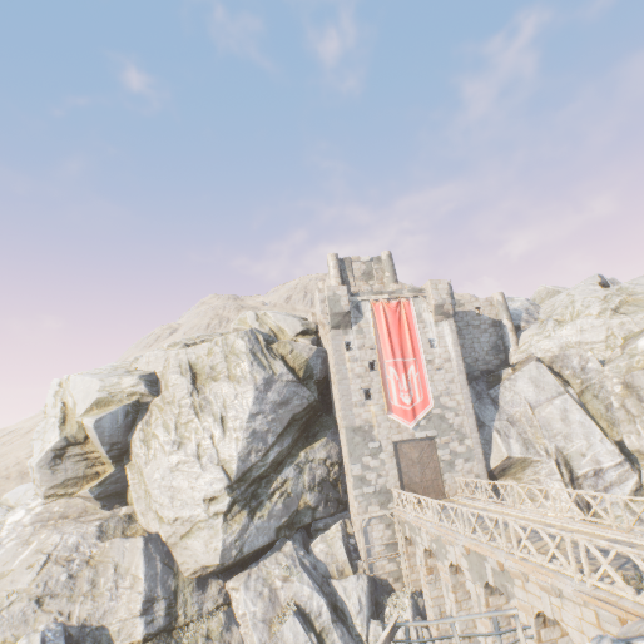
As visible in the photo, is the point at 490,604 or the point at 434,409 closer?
the point at 490,604

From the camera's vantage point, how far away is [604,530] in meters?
12.9

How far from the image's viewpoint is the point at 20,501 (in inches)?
1261

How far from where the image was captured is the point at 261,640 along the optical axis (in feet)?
61.4

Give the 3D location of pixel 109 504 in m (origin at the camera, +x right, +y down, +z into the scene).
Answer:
(-13.07, 11.42, 24.81)

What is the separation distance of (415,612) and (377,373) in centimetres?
1365

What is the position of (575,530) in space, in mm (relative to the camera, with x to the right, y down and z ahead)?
(9299, 7684, 13561)

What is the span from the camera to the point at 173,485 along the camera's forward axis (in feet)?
75.7

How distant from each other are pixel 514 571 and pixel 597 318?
23387 millimetres

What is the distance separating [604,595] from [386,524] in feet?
53.6

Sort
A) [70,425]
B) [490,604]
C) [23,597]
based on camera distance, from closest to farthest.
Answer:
[490,604]
[23,597]
[70,425]

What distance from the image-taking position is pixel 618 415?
2501cm

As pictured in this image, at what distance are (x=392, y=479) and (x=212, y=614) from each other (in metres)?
12.2

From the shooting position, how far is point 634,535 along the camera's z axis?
11.8m

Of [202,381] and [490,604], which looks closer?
[490,604]

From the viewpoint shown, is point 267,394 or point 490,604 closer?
point 490,604

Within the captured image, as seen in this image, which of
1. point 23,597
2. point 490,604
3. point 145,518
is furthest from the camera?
point 145,518

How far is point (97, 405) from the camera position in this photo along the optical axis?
26.5 m

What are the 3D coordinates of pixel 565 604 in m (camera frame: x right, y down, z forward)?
(6.64, 7.73, 9.95)

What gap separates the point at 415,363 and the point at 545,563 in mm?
16804

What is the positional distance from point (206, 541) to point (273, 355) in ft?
38.9

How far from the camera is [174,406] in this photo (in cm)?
2590

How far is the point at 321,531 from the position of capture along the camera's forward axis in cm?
2409
